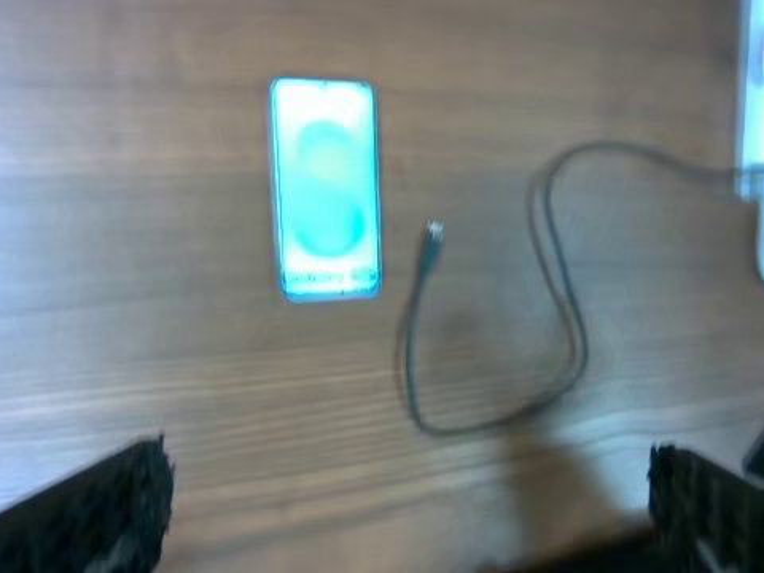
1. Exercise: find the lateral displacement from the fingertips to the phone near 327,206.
67mm to the left or so.
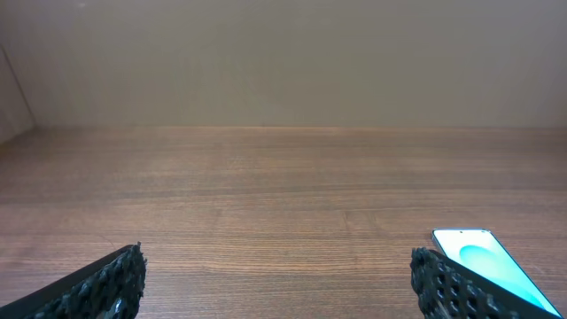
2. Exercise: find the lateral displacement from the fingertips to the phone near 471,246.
211mm to the right or so.
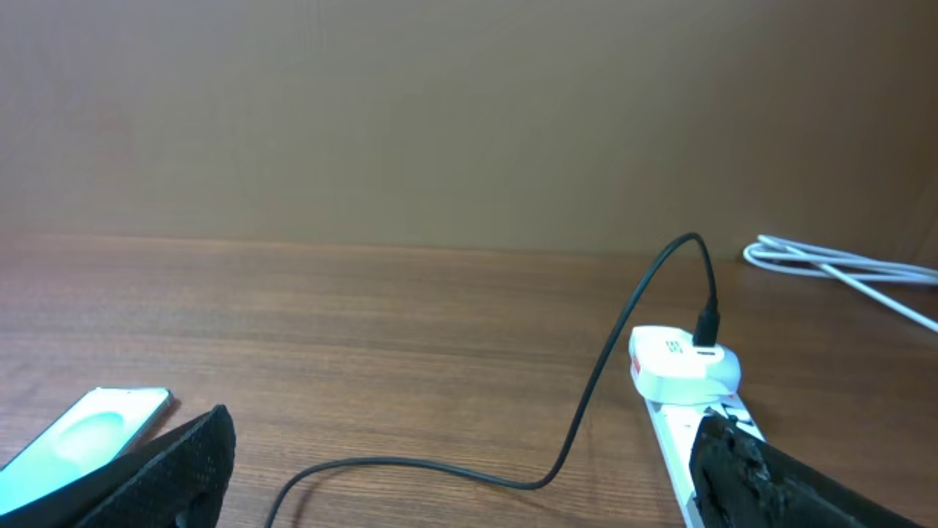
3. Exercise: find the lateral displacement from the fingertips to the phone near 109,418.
261mm to the left or so.
